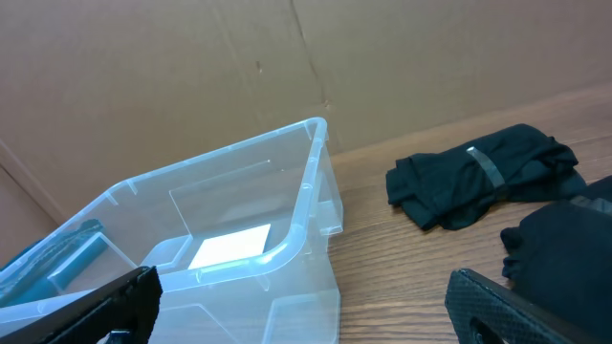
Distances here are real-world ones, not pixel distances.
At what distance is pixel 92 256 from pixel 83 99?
0.425 metres

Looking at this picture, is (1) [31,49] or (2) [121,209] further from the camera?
(1) [31,49]

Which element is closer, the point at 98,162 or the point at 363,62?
the point at 363,62

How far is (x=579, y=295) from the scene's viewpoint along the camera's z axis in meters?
0.201

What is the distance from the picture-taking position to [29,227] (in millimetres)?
902

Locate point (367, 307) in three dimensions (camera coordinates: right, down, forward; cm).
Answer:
(6.2, 13.2, 29.9)

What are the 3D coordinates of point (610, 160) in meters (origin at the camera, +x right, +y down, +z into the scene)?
(0.347, -0.012, 0.348)

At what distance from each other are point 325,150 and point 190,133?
16.76 inches

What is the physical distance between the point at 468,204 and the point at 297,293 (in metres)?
0.223

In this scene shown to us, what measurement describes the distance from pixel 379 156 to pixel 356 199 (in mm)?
132

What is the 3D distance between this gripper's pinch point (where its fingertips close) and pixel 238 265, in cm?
11.8

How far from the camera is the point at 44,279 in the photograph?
38.5cm

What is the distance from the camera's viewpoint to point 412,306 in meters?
0.283

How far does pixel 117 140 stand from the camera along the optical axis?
73.4cm

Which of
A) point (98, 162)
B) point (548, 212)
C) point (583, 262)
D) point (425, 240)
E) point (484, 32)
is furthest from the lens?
point (98, 162)

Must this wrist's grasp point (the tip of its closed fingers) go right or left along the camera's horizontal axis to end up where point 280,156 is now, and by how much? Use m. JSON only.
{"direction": "left", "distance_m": 0.033}

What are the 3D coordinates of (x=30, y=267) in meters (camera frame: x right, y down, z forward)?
(-0.335, 0.118, 0.377)

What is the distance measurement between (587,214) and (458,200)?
4.22 inches

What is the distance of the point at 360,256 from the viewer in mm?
363

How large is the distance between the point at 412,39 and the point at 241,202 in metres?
0.399

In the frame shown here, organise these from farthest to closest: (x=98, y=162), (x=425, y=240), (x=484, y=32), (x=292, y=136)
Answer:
(x=98, y=162) > (x=484, y=32) > (x=292, y=136) > (x=425, y=240)

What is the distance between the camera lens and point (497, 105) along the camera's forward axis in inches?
21.79

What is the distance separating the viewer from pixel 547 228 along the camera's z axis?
0.257 m

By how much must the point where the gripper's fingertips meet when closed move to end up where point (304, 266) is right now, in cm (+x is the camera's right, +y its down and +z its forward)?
(0.1, 3.3, 12.7)

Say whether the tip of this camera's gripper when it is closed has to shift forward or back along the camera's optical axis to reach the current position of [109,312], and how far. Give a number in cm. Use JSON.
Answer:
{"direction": "back", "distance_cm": 2.3}

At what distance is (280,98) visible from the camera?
61.9 centimetres
